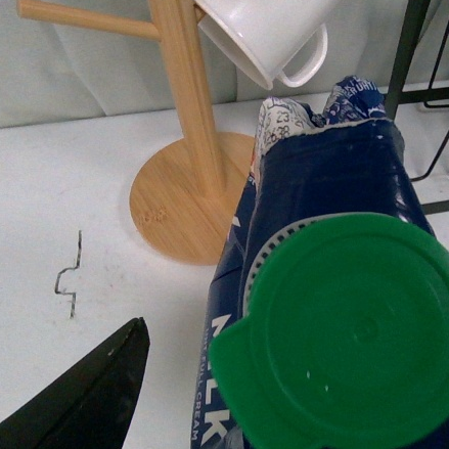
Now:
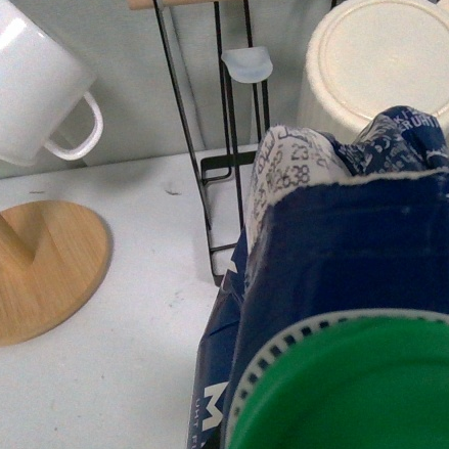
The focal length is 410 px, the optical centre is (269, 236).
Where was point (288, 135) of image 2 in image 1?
moved
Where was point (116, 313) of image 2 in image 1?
hidden
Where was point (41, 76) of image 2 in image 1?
out of view
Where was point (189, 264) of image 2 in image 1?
hidden
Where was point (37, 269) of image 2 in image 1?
[233, 195]
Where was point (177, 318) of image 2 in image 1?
hidden
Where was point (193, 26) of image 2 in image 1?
out of view
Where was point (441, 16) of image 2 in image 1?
out of view
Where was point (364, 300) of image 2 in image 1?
on the gripper
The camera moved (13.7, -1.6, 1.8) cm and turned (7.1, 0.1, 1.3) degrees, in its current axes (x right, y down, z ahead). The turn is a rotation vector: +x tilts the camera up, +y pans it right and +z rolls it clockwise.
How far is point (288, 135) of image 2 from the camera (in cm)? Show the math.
Same point in image 1: it moved, so can't triangulate
Estimated depth: about 6.0 cm
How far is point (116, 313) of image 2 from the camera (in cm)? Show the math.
Same point in image 1: hidden, so can't triangulate
Estimated depth: about 27.9 cm
